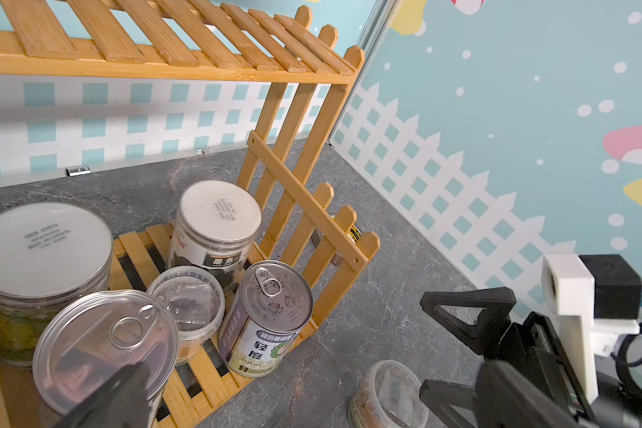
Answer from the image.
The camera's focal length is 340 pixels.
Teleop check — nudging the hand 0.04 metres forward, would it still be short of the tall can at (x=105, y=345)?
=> Yep
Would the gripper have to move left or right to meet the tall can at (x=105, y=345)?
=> Left
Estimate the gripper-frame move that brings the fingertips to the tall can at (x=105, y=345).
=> 0.121 metres to the left, then 0.081 metres down, then 0.081 metres forward
